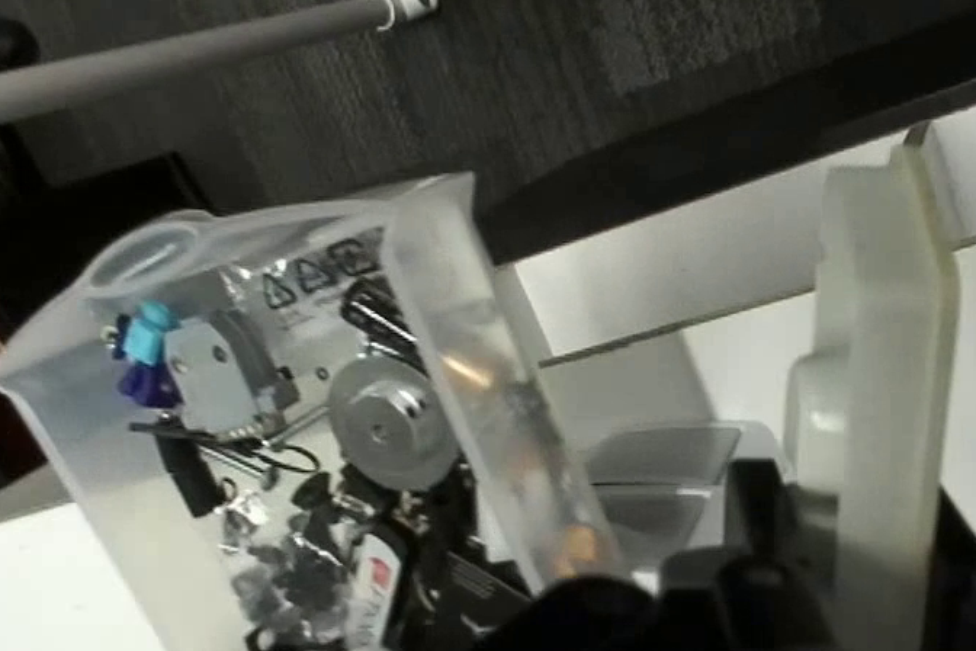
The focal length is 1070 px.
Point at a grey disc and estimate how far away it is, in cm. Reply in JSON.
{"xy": [392, 430], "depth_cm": 31.3}
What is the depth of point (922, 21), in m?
1.051
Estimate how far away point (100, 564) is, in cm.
58.3
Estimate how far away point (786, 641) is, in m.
0.111
